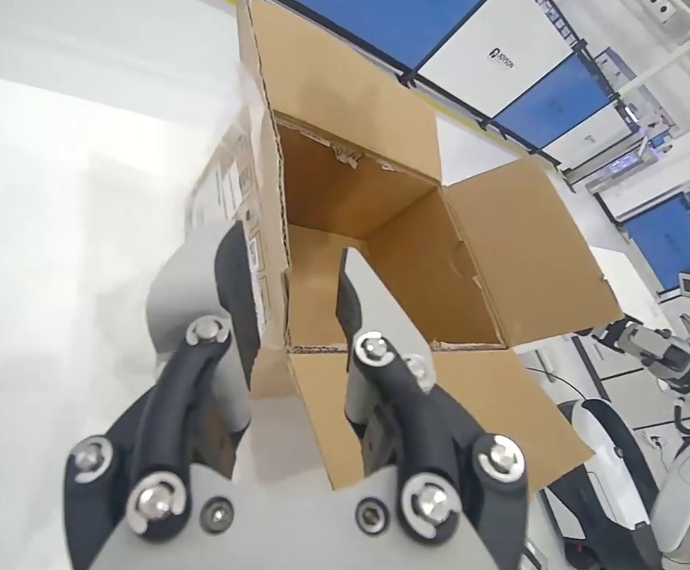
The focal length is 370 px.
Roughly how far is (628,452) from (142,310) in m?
2.175

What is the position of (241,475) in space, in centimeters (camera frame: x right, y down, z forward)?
(-9.5, 17.7, 34.0)

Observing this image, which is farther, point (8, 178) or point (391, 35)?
point (391, 35)

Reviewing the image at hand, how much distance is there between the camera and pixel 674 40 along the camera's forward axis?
4.495 metres

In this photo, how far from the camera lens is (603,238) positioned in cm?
519.4

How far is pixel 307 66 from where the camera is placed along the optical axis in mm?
356

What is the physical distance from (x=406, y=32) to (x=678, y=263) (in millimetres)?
5493

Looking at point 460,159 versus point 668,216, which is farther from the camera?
point 668,216

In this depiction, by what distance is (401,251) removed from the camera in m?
0.523

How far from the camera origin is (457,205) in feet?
1.565

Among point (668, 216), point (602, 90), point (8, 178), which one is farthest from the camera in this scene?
point (668, 216)

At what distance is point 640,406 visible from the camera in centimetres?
273.5

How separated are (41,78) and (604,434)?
263.5 centimetres

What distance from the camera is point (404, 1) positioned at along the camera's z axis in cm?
241.8

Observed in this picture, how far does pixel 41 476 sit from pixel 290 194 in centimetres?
35.2

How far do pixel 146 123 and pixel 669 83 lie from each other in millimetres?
6688

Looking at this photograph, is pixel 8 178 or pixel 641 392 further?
pixel 641 392

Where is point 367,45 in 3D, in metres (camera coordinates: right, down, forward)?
(0.181, -1.807, 2.657)

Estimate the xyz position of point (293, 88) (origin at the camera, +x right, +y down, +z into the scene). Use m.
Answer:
(-0.048, -0.190, 0.338)

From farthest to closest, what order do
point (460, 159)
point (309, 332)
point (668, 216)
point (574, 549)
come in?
point (668, 216) → point (460, 159) → point (574, 549) → point (309, 332)

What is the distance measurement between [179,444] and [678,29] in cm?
688.1

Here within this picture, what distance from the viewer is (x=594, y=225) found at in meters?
5.227

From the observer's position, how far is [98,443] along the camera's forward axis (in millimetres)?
68
